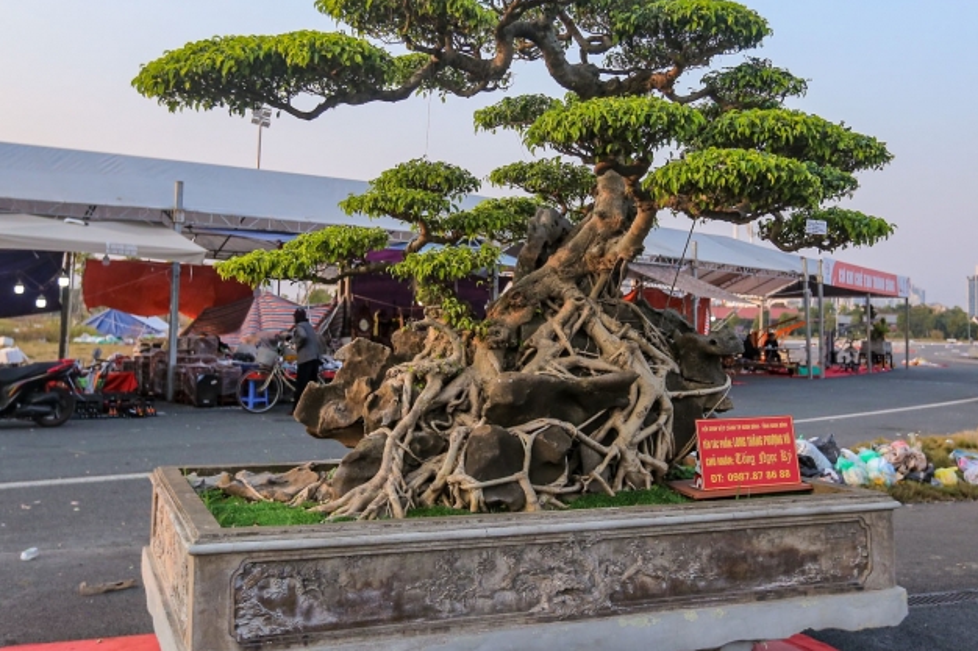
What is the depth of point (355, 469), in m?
3.988
